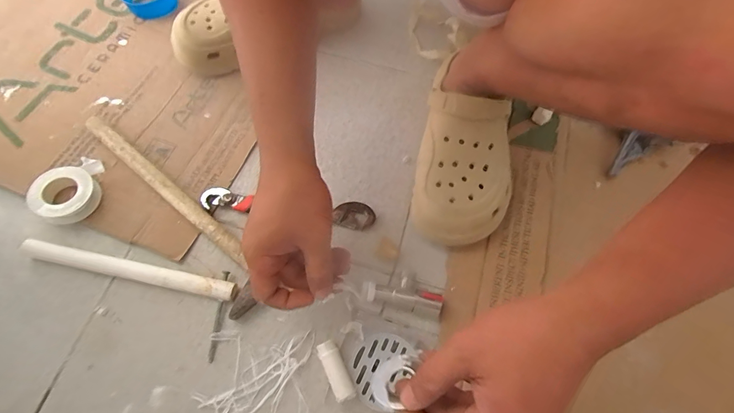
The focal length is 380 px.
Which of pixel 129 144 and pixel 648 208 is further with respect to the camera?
pixel 129 144

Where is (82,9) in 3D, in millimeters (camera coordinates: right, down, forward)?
(-421, -292, 555)

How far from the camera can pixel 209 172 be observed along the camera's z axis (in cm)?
47.4

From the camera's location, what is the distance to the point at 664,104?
18.6cm

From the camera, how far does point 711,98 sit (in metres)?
0.157

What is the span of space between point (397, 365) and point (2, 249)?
462mm

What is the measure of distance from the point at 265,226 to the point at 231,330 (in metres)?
0.164

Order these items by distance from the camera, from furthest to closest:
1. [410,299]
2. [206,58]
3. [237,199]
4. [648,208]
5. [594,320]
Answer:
[206,58]
[237,199]
[410,299]
[648,208]
[594,320]

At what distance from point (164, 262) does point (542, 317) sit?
1.261 feet

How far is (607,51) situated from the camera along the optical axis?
0.180 m

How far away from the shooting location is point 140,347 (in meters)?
0.390

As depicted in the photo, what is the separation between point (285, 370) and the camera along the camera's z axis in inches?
15.16

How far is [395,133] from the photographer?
518 millimetres

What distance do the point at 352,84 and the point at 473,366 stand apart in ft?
1.448

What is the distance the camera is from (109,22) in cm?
55.6

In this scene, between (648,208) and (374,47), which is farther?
(374,47)

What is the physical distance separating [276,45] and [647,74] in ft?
0.774

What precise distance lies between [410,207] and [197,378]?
303 mm

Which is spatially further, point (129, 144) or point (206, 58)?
point (206, 58)

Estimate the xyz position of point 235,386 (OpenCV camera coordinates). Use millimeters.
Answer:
(-134, 184, 378)

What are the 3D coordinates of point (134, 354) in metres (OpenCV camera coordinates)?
(-0.244, 0.155, 0.388)

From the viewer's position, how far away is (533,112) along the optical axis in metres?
0.526

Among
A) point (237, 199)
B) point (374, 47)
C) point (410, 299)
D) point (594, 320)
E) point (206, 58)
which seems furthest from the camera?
point (374, 47)
